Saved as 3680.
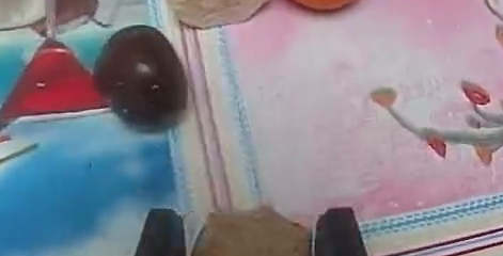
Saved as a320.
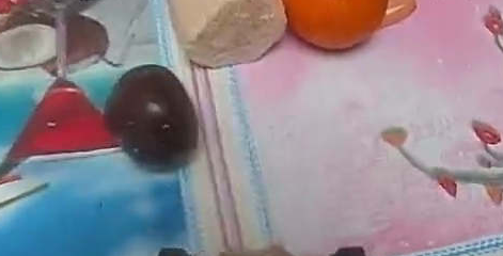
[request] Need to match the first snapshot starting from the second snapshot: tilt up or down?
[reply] down
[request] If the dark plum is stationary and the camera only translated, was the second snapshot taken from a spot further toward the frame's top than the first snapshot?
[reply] yes
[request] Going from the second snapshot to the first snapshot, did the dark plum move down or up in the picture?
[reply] up
